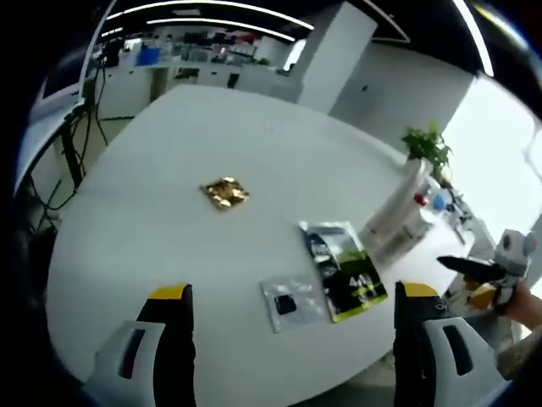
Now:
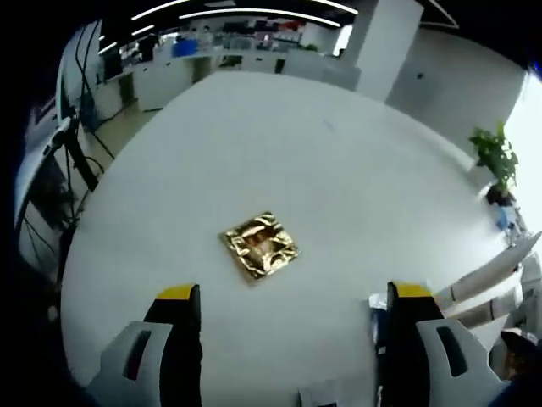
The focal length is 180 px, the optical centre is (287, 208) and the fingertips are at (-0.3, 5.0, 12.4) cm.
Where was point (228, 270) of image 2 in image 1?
[206, 204]
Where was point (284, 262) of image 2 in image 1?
[242, 200]
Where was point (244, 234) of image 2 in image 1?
[215, 186]
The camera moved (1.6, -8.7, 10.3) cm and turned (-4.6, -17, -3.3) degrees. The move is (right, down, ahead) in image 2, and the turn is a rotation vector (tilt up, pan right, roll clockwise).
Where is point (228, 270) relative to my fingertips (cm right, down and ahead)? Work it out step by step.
Same point in image 1: (206, 204)
Lens distortion: small
With the camera's turn undone = (206, 204) rotated by (4.6, 17, 3.3) degrees = (265, 187)
Disparity in y = 187 - 270 = -83 px
Pixels from centre = 187 - 208 = -21 px
Depth = (focal length * move down - pixels from centre * move ahead) / disparity = (180 * (-8.7) - (-21) * 10.3) / (-83) = (-1566 - (-216.3)) / (-83) = -1349.7 / (-83) = 16.3 cm
Right of the camera: about -5.8 cm
Down from the camera: about 6.0 cm
Offset = (right, down, depth) - fingertips = (-5.8, 6.0, 16.3) - (-0.3, 5.0, 12.4) = (-5.5, 1.0, 3.9) cm
Would the fingertips close on that exact spot? no
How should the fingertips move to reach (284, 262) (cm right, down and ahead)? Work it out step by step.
Same point in image 1: (242, 200)
Lens distortion: small
With the camera's turn undone = (242, 200) rotated by (4.6, 17, 3.3) degrees = (297, 185)
Disparity in y = 185 - 262 = -77 px
Pixels from centre = 185 - 208 = -23 px
Depth = (focal length * move down - pixels from centre * move ahead) / disparity = (180 * (-8.7) - (-23) * 10.3) / (-77) = (-1566 - (-236.9)) / (-77) = -1329.1 / (-77) = 17.3 cm
Right of the camera = (x - centre x) * depth / focal length = (284 - 287) * 17.3 / 180 = -0.3 cm
Down from the camera = (y - centre y) * depth / focal length = (262 - 208) * 17.3 / 180 = 5.2 cm
Offset = (right, down, depth) - fingertips = (-0.3, 5.2, 17.3) - (-0.3, 5.0, 12.4) = (0.0, 0.2, 4.9) cm
Would the fingertips close on that exact spot? no
